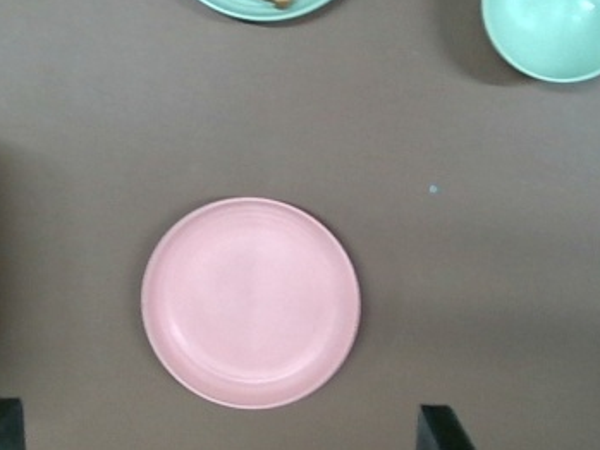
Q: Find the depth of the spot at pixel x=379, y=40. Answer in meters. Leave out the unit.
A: 0.600
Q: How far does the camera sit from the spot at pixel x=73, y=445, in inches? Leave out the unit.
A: 25.8
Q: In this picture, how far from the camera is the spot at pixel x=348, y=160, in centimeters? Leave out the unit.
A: 61.7
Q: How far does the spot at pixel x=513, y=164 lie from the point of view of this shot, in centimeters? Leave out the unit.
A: 61.8
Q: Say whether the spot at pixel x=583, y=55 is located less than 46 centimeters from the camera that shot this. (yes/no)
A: no
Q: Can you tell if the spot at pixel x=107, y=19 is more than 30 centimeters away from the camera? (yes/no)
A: yes
